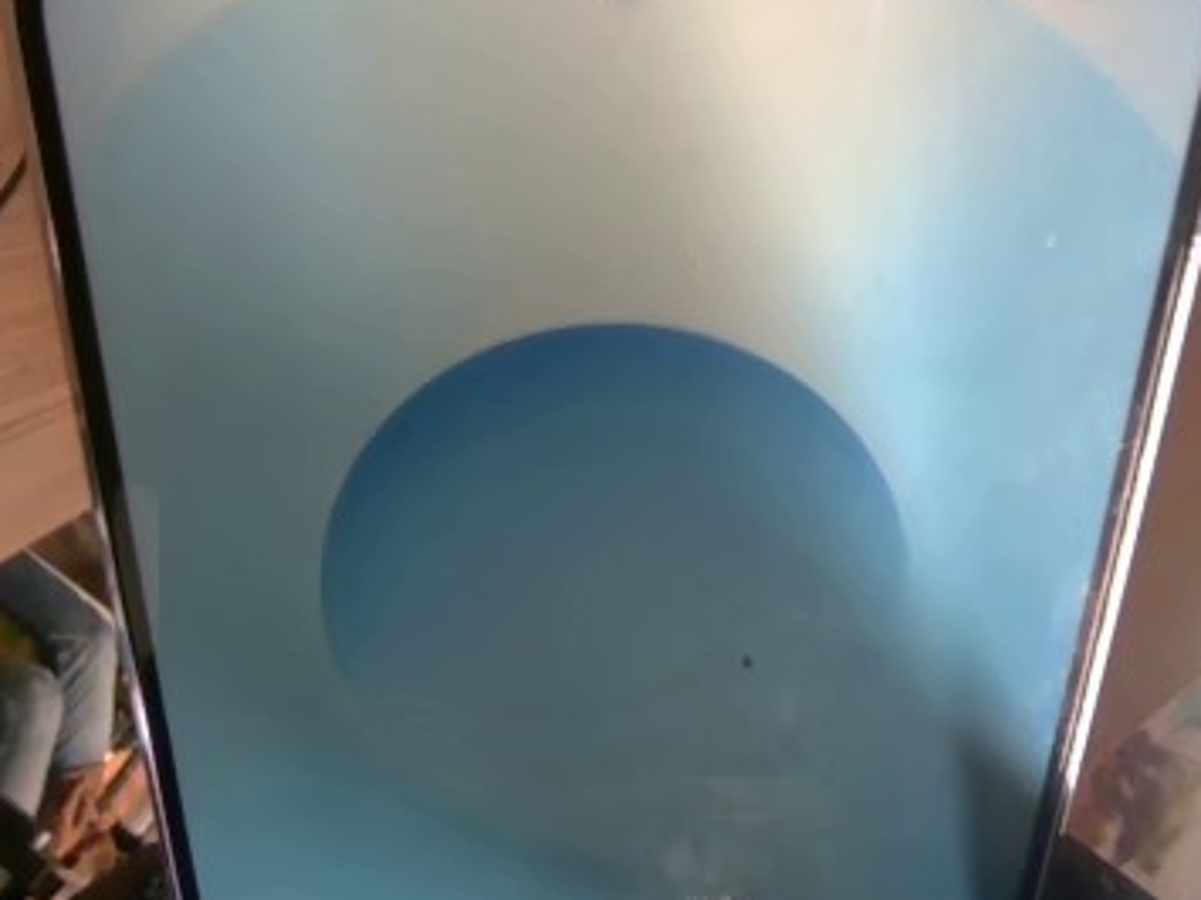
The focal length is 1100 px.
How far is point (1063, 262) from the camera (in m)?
0.068
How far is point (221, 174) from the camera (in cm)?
6.8
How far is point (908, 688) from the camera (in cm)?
7.9
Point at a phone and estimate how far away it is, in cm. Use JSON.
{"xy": [627, 221], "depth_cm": 6.8}
